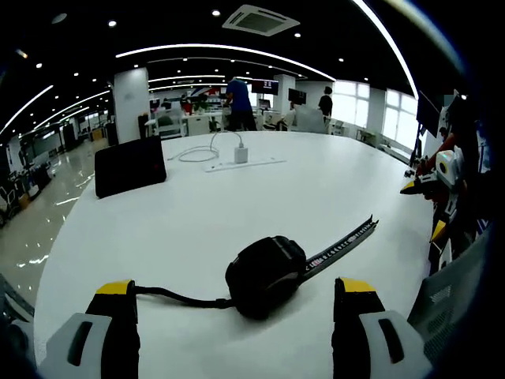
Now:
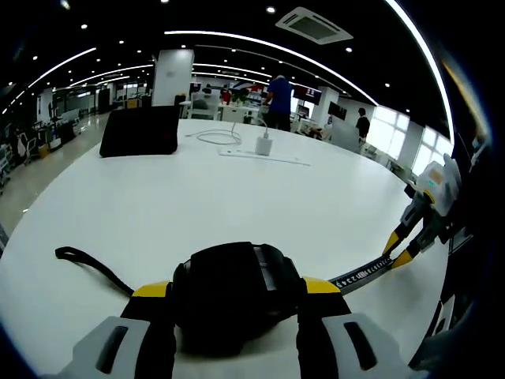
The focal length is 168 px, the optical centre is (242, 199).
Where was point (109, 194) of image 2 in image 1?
[126, 233]
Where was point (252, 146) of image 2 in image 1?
[232, 157]
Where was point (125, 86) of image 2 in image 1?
[86, 117]
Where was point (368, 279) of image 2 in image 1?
[357, 241]
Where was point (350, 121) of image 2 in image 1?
[312, 103]
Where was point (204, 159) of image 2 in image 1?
[195, 179]
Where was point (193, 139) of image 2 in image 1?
[176, 161]
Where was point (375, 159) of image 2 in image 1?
[344, 132]
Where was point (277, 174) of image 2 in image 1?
[261, 178]
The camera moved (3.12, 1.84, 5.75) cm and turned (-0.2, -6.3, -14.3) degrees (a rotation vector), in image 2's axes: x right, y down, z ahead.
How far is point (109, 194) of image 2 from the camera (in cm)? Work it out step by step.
Same point in image 1: (126, 233)
Lens distortion: too large to triangulate
Estimated depth ≈ 22.2 cm
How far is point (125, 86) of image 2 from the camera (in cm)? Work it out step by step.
Same point in image 1: (86, 117)
Lens distortion: too large to triangulate
Estimated depth ≈ 385.7 cm
